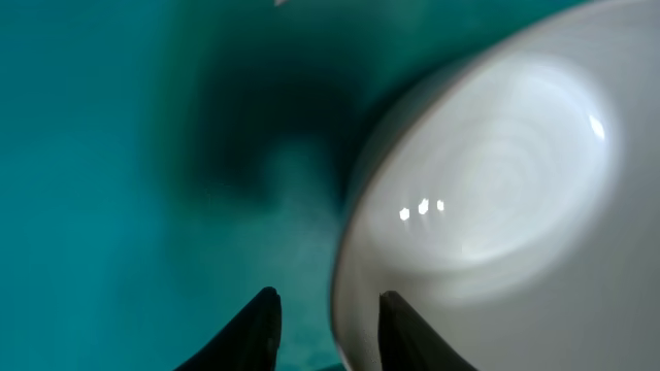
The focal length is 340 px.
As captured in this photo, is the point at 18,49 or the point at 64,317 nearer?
the point at 18,49

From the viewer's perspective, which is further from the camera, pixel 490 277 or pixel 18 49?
pixel 490 277

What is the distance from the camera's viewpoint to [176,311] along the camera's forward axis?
0.420 ft

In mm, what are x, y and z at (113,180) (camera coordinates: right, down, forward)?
(-70, -2, 107)

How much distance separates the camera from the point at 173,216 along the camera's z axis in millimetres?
114

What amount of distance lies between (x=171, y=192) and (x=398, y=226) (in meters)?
0.080

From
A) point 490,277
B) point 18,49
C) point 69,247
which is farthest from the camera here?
point 490,277

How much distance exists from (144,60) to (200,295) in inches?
3.30

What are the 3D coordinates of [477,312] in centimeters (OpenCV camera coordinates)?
(6.1, 5.3, 13.9)

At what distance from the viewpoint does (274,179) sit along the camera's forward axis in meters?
0.113

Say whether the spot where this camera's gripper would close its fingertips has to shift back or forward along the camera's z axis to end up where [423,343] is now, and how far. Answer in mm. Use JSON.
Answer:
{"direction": "back", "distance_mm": 32}

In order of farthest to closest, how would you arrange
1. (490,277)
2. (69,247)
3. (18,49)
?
(490,277)
(69,247)
(18,49)

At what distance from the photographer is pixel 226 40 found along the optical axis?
0.312 feet

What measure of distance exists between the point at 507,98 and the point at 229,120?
0.092 meters

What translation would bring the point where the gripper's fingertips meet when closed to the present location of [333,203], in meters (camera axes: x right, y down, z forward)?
(0.002, -0.028, 0.024)

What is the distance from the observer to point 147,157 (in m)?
0.107

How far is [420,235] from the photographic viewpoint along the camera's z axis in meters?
0.127

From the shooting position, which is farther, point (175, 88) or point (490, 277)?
point (490, 277)

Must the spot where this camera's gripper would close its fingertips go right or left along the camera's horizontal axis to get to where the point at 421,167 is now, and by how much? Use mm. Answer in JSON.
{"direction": "right", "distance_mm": 32}

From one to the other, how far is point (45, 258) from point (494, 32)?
6.52 inches

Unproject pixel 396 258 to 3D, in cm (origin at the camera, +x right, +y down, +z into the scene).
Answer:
(2.5, 2.7, 12.7)

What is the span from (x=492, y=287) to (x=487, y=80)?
0.274ft

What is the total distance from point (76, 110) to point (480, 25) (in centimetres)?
12.5

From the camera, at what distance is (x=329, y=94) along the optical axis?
0.104 metres

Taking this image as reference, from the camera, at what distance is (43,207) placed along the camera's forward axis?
108 mm

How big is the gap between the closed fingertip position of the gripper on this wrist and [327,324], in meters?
0.053

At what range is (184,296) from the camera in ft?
0.414
